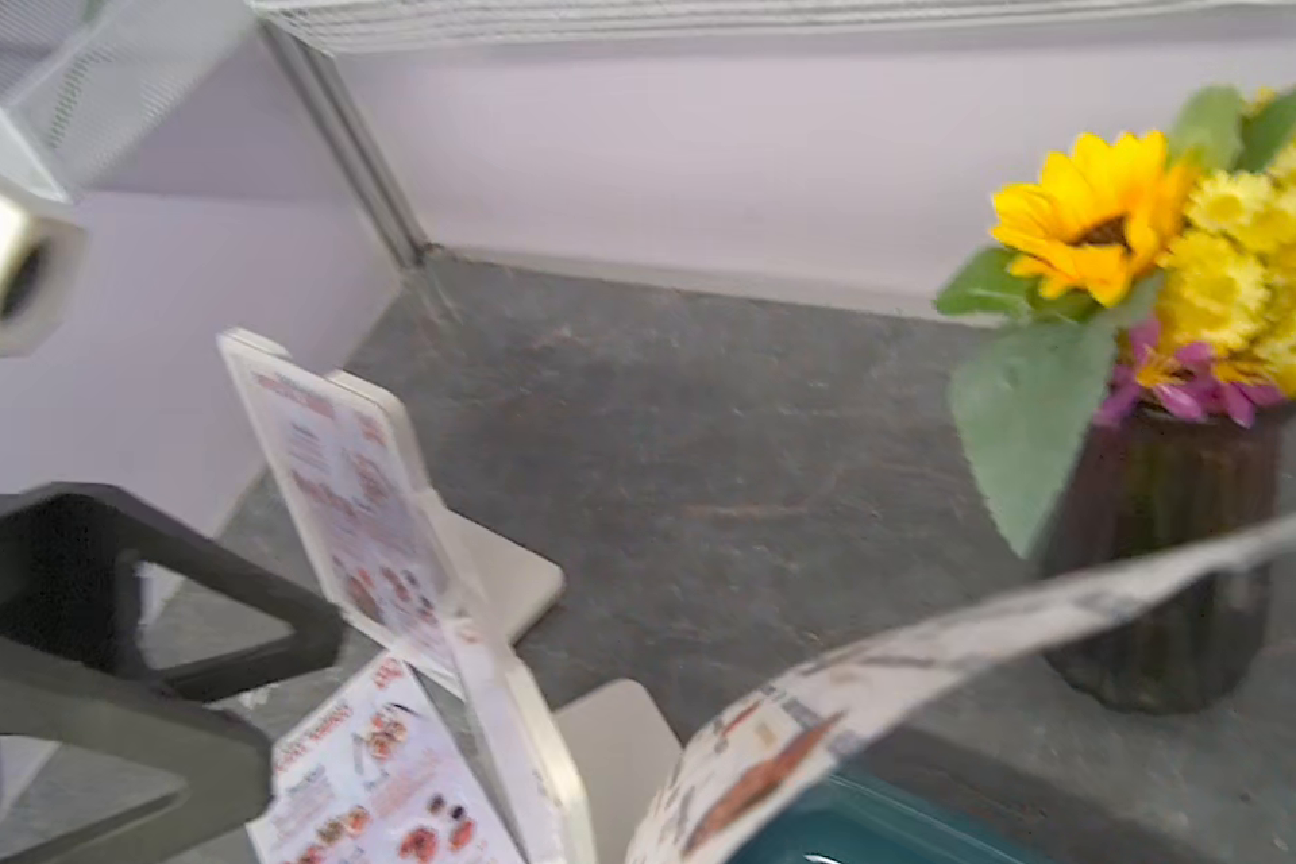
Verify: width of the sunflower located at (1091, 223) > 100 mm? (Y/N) N.
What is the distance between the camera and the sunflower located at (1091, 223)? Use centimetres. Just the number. 34
